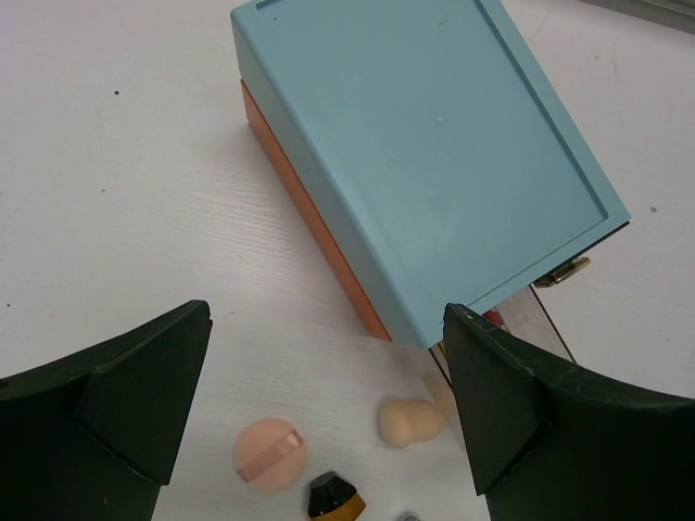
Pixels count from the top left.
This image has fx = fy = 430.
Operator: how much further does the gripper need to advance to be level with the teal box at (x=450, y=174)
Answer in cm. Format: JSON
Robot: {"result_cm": 12.4}
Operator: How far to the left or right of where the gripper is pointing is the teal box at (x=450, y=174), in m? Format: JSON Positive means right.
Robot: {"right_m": 0.071}
